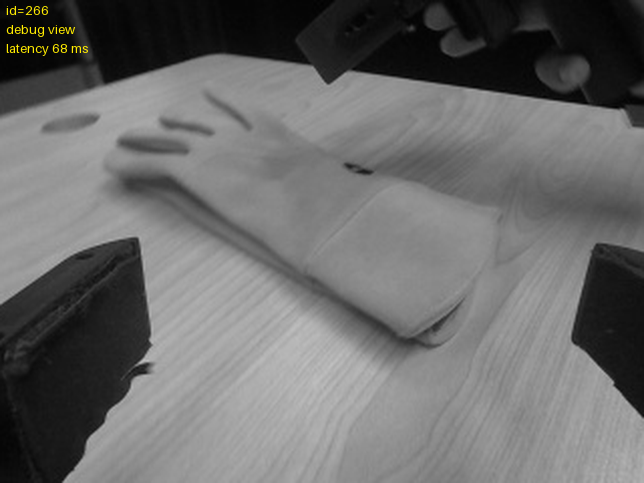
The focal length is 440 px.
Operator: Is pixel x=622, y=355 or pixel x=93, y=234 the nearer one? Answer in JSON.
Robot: {"answer": "pixel x=622, y=355"}
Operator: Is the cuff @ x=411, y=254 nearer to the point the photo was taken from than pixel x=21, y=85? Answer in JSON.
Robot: {"answer": true}
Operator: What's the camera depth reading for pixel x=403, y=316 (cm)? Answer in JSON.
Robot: {"answer_cm": 16.5}
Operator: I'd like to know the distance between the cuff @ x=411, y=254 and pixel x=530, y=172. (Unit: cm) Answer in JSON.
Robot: {"answer_cm": 13.9}
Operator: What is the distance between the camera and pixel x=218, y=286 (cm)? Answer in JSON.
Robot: {"answer_cm": 20.1}
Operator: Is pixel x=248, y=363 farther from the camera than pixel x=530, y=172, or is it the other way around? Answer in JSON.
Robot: {"answer": "pixel x=530, y=172"}
